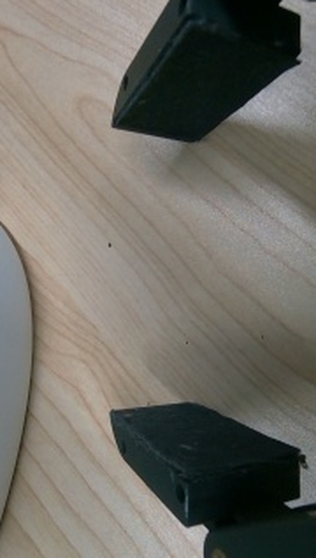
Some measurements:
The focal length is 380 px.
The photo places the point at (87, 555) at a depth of 113 mm.
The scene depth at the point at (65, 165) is 123 mm.
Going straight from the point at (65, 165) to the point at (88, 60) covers 33 mm.
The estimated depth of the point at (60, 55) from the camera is 126 mm.
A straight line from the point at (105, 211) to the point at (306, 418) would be 79 mm long.
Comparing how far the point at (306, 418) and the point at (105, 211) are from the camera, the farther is the point at (105, 211).
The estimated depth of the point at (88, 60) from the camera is 122 mm.
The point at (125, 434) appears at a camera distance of 81 mm.
